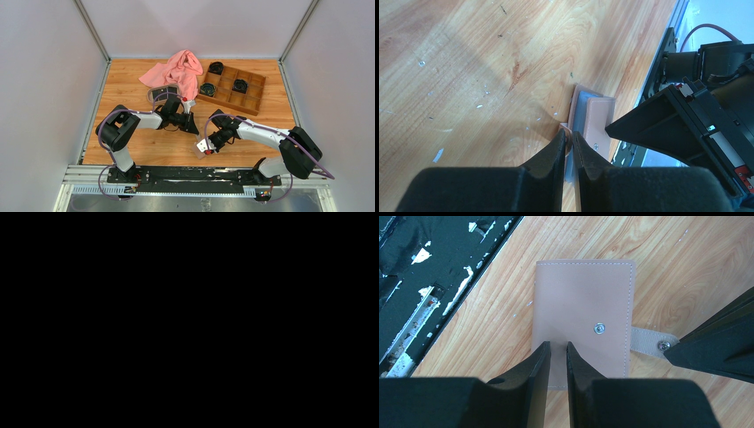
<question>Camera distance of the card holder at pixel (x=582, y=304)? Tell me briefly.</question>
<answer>Maybe 5.9 inches.</answer>
